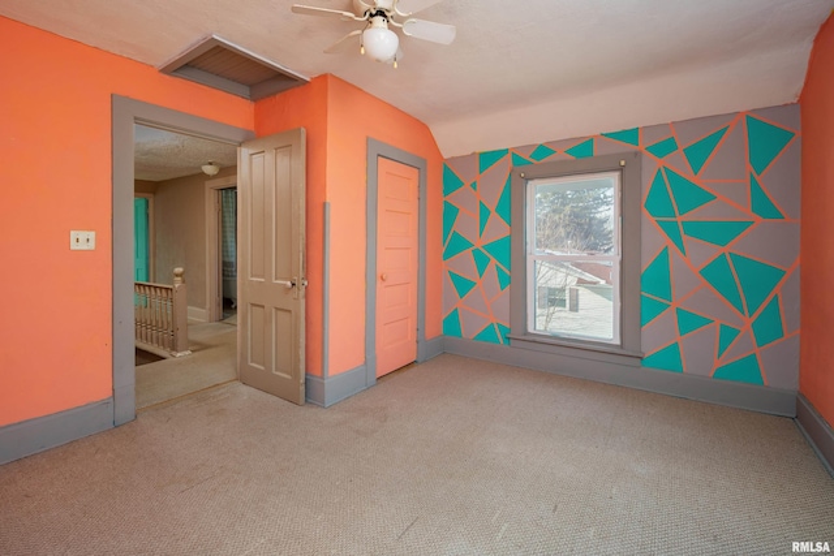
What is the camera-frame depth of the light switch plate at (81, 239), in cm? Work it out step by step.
Opposite edges: (69, 240), (95, 240)
Real size across the line of sight ≈ 15.9 cm
Apparent size = 95 − 69 = 26 px
Focal length ≈ 390 px
Distance from the camera = focal length × real size / apparent size = 390 × 15.9 / 26 = 238.5 cm
